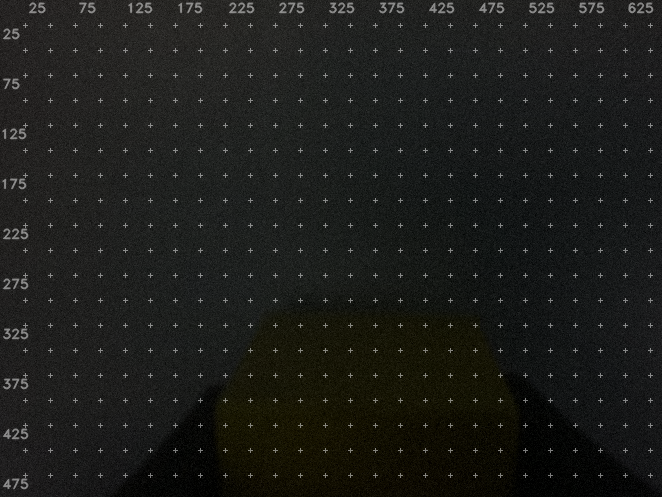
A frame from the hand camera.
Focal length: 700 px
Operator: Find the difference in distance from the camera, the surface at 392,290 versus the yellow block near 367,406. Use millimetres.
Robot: approximately 52 millimeters
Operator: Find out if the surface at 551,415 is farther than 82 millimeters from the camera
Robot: yes
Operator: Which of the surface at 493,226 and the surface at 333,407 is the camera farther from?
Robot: the surface at 493,226
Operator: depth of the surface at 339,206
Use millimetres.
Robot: approximately 144 millimeters
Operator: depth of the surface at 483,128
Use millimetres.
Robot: approximately 142 millimeters
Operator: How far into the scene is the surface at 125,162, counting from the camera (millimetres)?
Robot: approximately 139 millimeters
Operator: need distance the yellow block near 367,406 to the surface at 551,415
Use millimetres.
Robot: approximately 32 millimeters
